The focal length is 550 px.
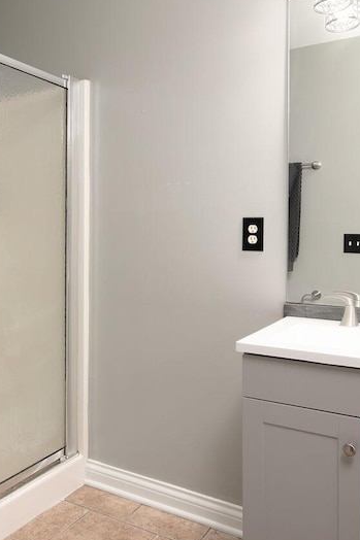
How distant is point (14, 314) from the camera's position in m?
2.11

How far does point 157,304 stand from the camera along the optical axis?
7.51 ft

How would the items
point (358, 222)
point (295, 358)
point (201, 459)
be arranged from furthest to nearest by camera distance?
point (201, 459) → point (358, 222) → point (295, 358)

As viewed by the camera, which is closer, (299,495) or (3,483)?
(299,495)

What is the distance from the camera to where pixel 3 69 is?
6.38 feet

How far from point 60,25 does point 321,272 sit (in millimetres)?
1619

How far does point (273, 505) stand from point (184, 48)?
5.31 ft

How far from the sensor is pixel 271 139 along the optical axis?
1983mm

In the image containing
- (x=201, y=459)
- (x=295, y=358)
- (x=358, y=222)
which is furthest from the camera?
(x=201, y=459)

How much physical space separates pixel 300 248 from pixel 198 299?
46cm

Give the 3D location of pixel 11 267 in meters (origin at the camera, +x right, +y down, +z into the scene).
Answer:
(-0.65, -0.01, 2.08)

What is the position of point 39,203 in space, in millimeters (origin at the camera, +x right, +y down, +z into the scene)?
(-576, -275, 2192)

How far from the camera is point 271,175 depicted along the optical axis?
78.6 inches

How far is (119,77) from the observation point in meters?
2.29

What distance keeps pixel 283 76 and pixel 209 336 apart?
101 centimetres

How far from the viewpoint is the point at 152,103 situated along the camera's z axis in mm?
2221

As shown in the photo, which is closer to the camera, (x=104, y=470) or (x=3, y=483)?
(x=3, y=483)

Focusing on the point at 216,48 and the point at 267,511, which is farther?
the point at 216,48

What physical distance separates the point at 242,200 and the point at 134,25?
90 cm

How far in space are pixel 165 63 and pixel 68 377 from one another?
1.41 m

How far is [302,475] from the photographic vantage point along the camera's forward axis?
1.49 m

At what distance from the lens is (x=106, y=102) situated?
91.8 inches

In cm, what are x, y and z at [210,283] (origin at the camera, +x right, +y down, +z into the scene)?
(12, 5, 216)
